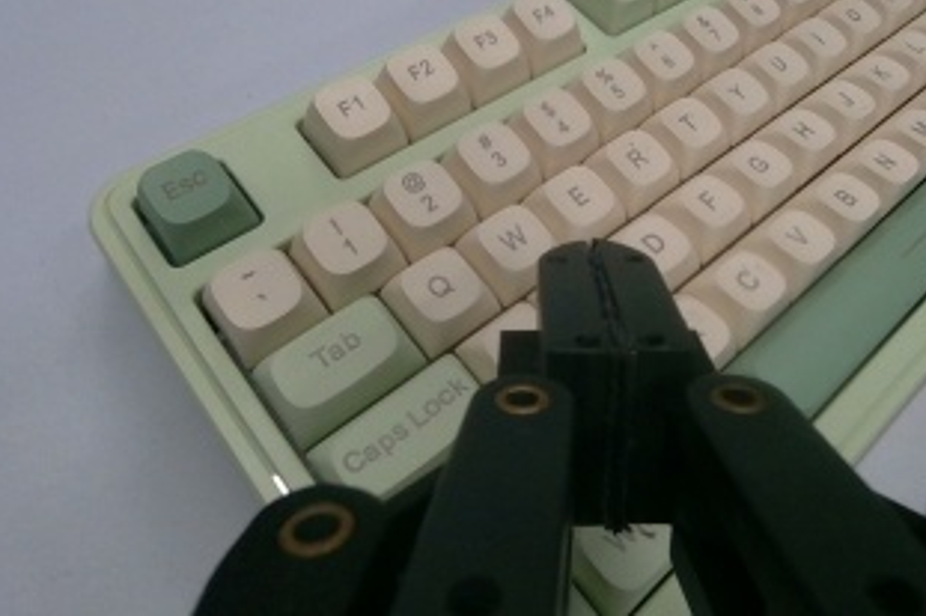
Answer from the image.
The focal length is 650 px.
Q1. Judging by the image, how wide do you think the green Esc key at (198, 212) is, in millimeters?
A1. ~17 mm

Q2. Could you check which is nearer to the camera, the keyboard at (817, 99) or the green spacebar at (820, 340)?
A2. the green spacebar

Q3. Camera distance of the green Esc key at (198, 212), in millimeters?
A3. ~125 mm

